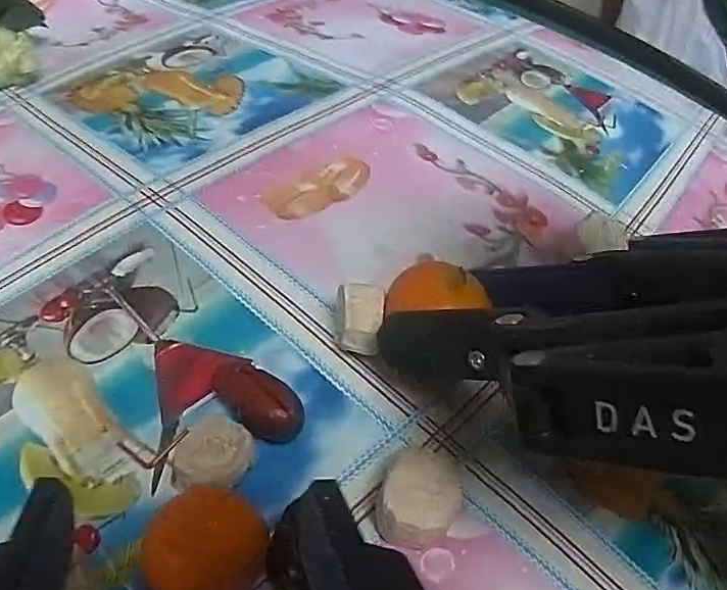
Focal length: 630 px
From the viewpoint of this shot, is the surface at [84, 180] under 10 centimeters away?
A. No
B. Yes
A
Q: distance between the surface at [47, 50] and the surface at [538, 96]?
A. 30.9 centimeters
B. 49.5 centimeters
A
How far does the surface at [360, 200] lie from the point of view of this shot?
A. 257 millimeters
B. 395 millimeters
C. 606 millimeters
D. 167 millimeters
A
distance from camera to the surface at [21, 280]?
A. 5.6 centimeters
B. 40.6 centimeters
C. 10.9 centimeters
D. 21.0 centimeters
D
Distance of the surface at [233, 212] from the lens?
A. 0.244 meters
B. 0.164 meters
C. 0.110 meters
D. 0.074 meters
A
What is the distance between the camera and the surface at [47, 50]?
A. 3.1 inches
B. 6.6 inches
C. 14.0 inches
C
